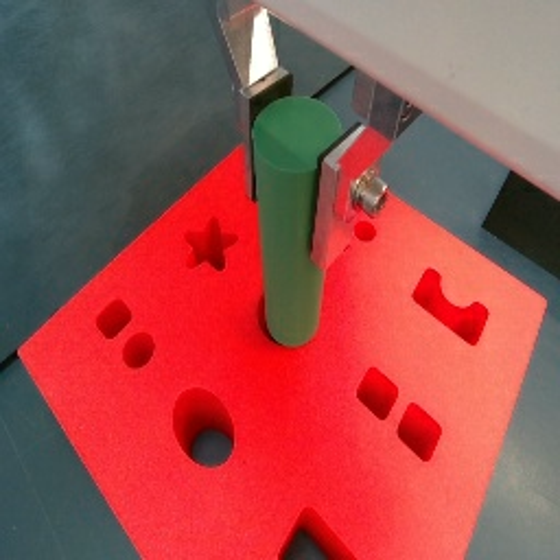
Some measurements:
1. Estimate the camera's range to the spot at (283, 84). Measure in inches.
5.3in from the camera.
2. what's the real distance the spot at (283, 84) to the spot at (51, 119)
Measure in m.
Roughly 0.213m in a straight line.
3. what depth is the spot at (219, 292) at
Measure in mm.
It's 215mm away.
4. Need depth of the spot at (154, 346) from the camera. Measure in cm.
Roughly 20.2cm.
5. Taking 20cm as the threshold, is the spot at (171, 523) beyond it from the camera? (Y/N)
N
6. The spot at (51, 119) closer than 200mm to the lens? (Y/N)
N
